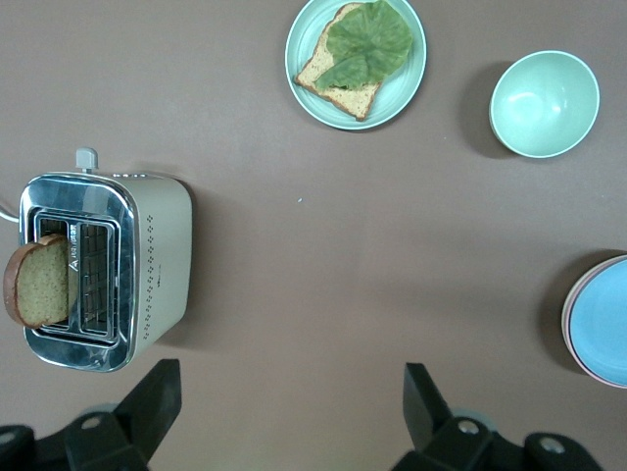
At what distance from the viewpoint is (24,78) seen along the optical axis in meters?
0.603

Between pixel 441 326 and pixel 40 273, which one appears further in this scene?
pixel 441 326

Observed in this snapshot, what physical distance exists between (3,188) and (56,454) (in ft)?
2.362

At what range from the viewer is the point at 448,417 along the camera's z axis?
0.376ft

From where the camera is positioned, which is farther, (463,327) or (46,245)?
(463,327)

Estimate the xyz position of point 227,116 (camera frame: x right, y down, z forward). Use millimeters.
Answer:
(-137, -190, 584)

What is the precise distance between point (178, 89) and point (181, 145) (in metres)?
0.085

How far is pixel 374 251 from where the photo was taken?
59.6 cm

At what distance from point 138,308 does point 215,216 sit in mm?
196

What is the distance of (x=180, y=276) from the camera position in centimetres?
57.9

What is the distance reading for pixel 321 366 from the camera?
635 mm

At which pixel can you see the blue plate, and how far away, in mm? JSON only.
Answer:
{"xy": [602, 322], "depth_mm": 557}

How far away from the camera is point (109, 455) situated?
8.5 cm

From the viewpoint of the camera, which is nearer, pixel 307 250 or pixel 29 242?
pixel 29 242

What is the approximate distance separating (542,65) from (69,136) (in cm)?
71.7

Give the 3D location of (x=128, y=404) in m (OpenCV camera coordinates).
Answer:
(-0.058, 0.051, 0.117)

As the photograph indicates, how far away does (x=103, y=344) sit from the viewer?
47.8 cm

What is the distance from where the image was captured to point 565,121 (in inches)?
20.53
